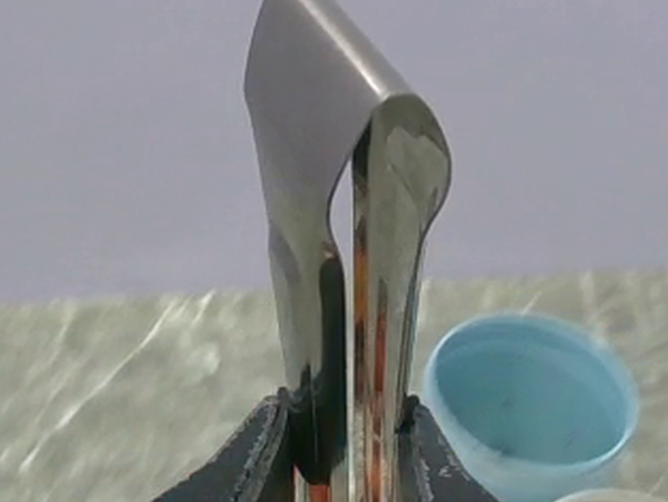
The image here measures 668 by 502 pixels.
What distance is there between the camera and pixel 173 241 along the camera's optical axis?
0.64 metres

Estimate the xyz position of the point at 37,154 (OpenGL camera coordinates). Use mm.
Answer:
(-200, 64, -581)

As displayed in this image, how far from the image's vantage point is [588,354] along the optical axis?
431 millimetres

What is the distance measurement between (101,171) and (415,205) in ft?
1.70

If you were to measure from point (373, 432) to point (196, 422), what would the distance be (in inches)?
17.69

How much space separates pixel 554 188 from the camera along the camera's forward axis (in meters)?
0.67

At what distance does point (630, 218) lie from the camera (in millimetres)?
707

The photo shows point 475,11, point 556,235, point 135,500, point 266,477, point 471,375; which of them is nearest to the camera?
point 266,477

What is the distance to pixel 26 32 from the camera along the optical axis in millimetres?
532

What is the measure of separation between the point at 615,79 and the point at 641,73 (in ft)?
0.07

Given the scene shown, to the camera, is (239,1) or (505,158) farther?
(505,158)

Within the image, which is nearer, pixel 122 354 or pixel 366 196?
pixel 366 196

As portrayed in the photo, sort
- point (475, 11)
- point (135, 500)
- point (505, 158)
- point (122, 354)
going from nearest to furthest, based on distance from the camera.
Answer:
point (135, 500), point (475, 11), point (122, 354), point (505, 158)

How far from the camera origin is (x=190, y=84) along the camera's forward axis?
57.0cm

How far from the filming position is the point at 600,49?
1.978 feet

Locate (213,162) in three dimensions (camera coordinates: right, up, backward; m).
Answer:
(-0.085, 0.062, -0.608)

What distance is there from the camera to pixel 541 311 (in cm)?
68.4

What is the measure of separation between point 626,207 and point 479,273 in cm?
13.6

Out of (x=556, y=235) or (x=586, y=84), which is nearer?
(x=586, y=84)

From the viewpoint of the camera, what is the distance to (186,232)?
0.64 metres

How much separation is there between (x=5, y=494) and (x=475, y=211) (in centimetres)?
40.0

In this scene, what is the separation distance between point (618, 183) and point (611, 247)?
69 millimetres

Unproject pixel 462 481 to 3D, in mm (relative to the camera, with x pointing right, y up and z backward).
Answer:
(16, -29, -101)
